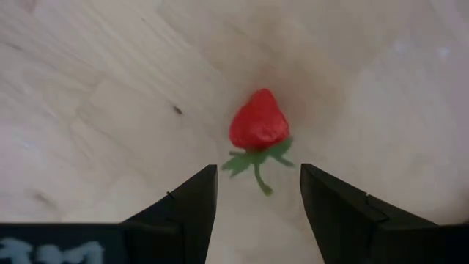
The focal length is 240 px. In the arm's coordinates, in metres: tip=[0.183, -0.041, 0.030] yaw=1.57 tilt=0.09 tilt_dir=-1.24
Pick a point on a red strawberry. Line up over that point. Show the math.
Red strawberry: at (256, 122)
Where the gripper would land: (258, 155)
Error right in the picture ~ -0.002 m
Error up in the picture ~ 0.017 m
Picture right, in the arm's axes = (cos(yaw), sin(yaw)) = (cos(1.57), sin(1.57)) = (0.001, 1.000)
Picture up, in the arm's axes = (-sin(yaw), cos(yaw)) = (-1.000, 0.001)
Move = error right * picture right + error up * picture up = -0.002 * (0.001, 1.000) + 0.017 * (-1.000, 0.001) = (-0.017, -0.002) m
New position = tip + move = (0.183, -0.041) + (-0.017, -0.002) = (0.166, -0.043) m
Length of the move = sqrt((-0.017)**2 + (-0.002)**2) = 0.017 m
Lined up before moving (within 0.02 m)? 0.017 < 0.02, so yes
